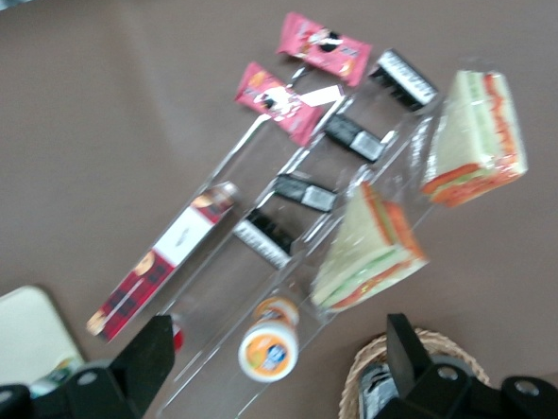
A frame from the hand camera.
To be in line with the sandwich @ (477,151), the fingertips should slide 16.0 cm right.
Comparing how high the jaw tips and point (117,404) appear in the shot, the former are higher.
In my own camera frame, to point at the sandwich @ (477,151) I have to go up.
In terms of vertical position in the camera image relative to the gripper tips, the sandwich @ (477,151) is further up.
